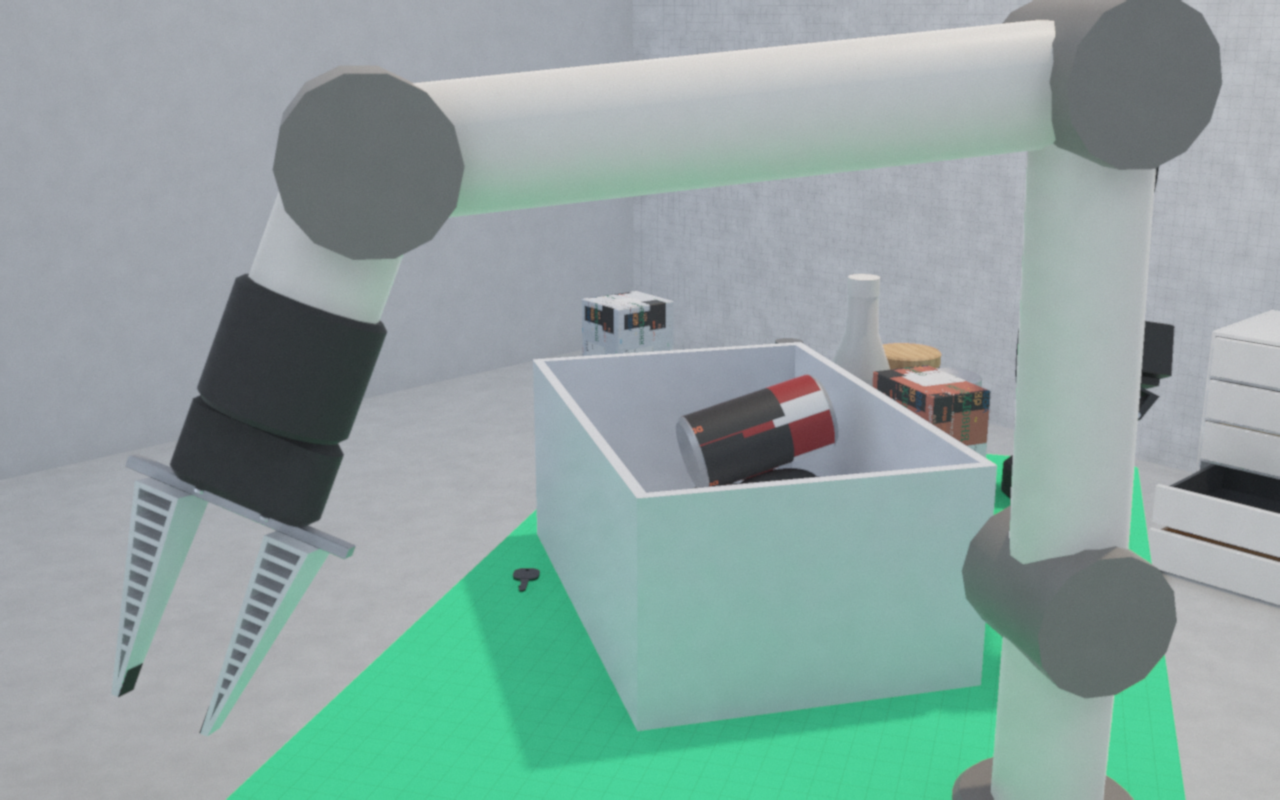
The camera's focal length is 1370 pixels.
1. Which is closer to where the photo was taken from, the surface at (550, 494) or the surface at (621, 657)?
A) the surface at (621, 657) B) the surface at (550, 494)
A
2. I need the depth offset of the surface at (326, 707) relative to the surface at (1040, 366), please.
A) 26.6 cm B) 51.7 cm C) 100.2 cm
A
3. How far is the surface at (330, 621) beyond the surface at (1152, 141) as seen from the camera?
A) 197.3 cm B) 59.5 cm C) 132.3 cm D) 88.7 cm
A
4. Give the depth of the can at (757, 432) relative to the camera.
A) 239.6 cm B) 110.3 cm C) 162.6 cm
B
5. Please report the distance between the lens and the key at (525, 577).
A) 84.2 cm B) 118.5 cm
B
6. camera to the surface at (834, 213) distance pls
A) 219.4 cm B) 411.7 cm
B
